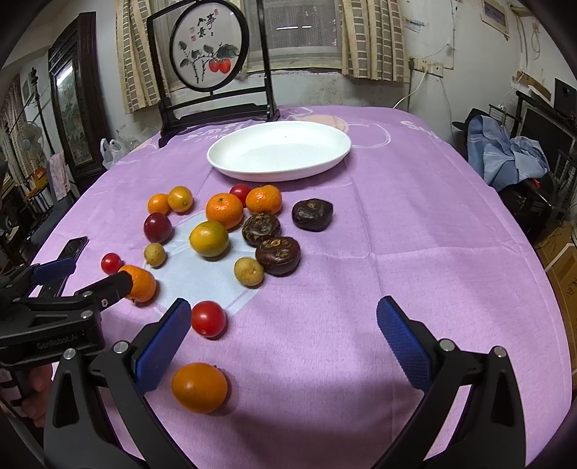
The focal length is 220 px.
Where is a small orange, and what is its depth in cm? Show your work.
Position in the image: (223, 207)
Edges: (208, 200), (242, 218)
Span in the image = sqrt((242 - 208)^2 + (218 - 200)^2) = 38 px
Real span ≈ 4.5 cm
Depth = focal length * real span / span in the image = 220 * 4.5 / 38 = 26.1 cm
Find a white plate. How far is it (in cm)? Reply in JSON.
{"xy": [285, 150], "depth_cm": 39.7}
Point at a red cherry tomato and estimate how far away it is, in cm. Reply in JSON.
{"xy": [209, 318], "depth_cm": 15.3}
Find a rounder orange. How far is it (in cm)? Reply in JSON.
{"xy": [143, 290], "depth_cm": 17.3}
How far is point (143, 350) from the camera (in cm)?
6.1
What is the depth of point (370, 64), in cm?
69.8
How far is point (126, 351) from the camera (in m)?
0.057
